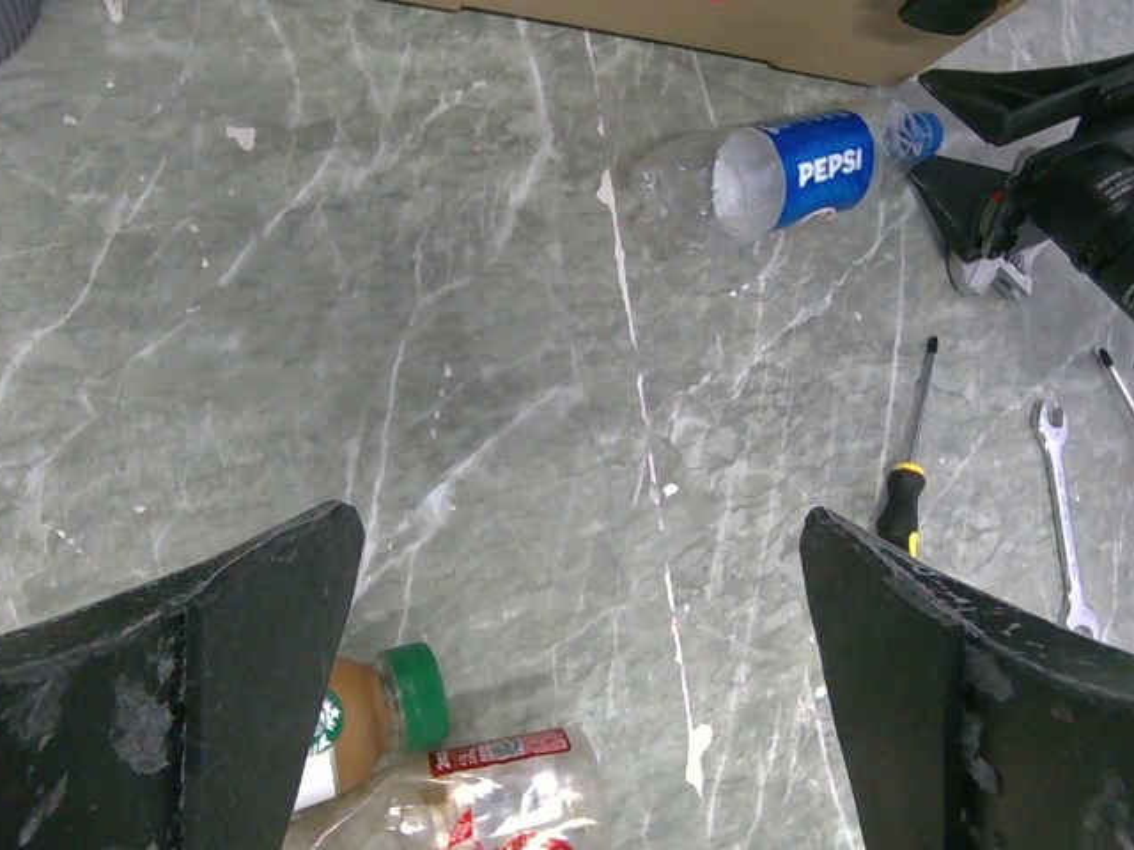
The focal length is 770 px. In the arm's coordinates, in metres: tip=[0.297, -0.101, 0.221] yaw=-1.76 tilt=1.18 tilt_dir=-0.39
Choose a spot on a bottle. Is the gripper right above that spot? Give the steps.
Bottle: at (739, 181)
Where the gripper would land: (385, 571)
Error right in the image ≈ 0.161 m
Error up in the image ≈ 0.211 m
Image right, in the arm's axes = (cos(yaw), sin(yaw)) = (cos(-1.76), sin(-1.76)) = (-0.188, -0.982)
Image up, in the arm's axes = (-sin(yaw), cos(yaw)) = (0.982, -0.188)
Move = error right × image right + error up × image up = 0.161 × (-0.188, -0.982) + 0.211 × (0.982, -0.188) = (0.177, -0.198) m
Goal = tip + move = (0.297, -0.101) + (0.177, -0.198) = (0.474, -0.299) m
Distance to move = √(0.177² + (-0.198)²) = 0.266 m
Lined up (within 0.02 m)? 0.266 ≥ 0.02, so no
